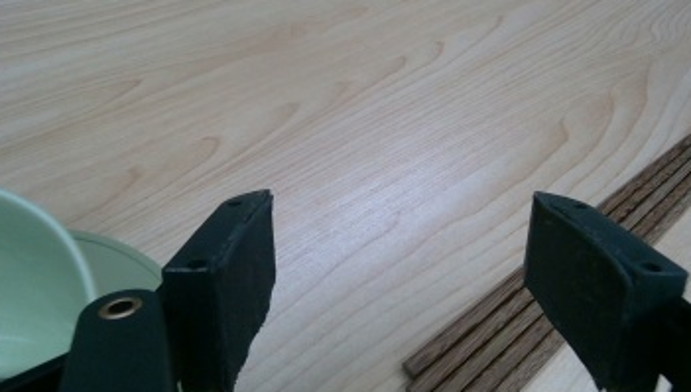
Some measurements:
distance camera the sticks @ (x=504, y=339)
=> 176 mm
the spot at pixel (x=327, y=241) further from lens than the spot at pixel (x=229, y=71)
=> nope
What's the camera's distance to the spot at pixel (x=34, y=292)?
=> 144 mm
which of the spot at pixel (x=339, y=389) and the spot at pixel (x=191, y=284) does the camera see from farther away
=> the spot at pixel (x=339, y=389)
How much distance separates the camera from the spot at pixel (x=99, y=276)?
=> 179 mm
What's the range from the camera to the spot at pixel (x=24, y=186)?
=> 204 mm
